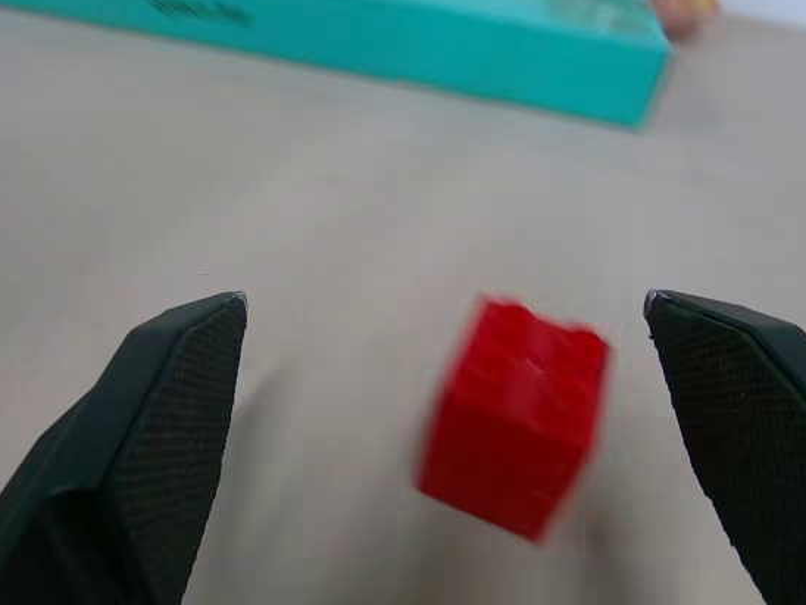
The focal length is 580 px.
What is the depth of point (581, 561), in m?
0.111
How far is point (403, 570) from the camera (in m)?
0.109
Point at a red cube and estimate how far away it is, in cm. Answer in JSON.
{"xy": [515, 414], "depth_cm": 10.1}
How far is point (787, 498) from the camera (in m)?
0.066
